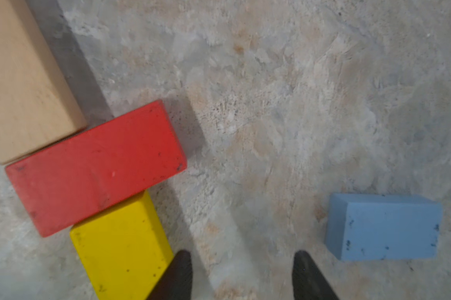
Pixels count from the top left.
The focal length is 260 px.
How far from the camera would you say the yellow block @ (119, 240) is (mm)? about 109 millimeters
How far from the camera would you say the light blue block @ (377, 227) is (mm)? about 138 millimeters
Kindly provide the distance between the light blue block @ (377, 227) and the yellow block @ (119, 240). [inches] about 4.9 inches
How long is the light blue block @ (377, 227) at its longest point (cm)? about 6.4 centimeters
